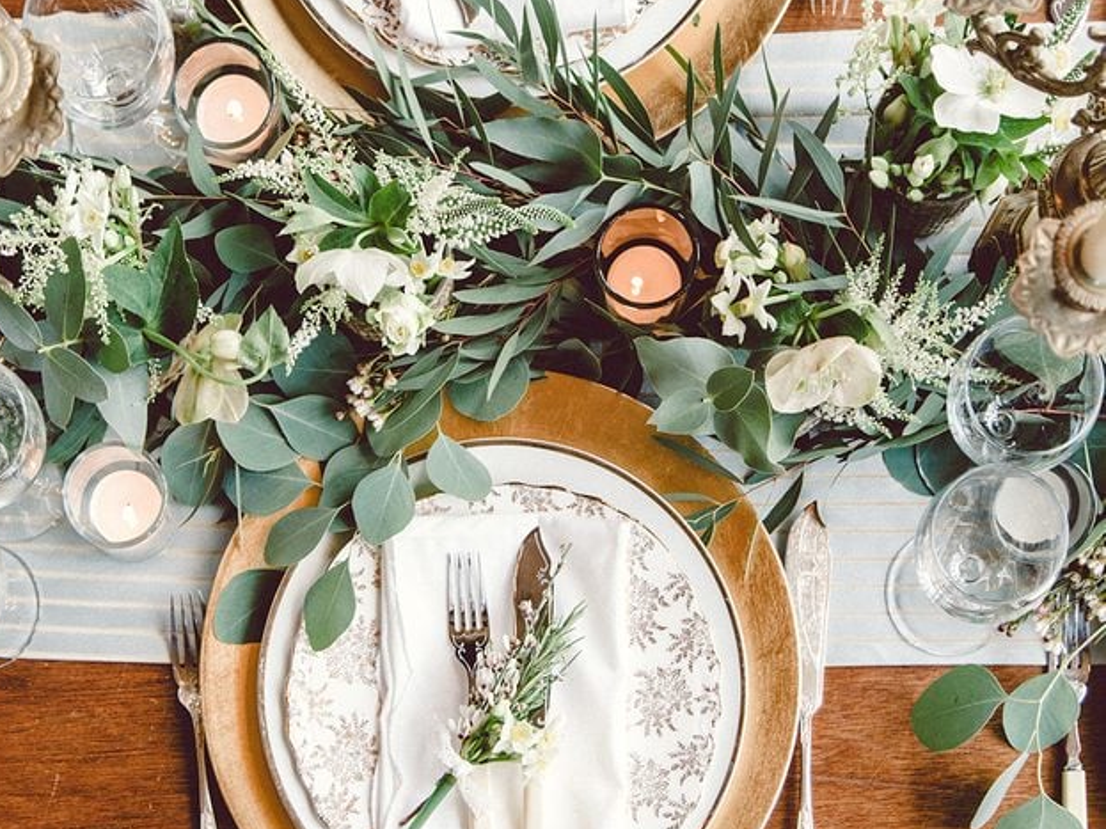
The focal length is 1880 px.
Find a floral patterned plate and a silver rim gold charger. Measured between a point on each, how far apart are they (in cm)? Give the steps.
Floral patterned plate: at (657, 675), depth ≈ 101.9 cm
Silver rim gold charger: at (730, 563), depth ≈ 101.7 cm
Gap across the image ≈ 7.2 cm
Depth gap = 101.9 - 101.7 = 0.2 cm
Straight-line distance = sqrt(gap across the image^2 + depth gap^2) = sqrt(7.2^2 + 0.2^2) = 7.2 cm
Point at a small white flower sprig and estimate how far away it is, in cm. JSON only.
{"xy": [510, 703], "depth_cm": 100.0}
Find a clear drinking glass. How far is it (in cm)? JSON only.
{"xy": [1028, 410], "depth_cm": 98.3}
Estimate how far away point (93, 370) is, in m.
0.97
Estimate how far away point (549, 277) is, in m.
0.99
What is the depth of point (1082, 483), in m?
1.00
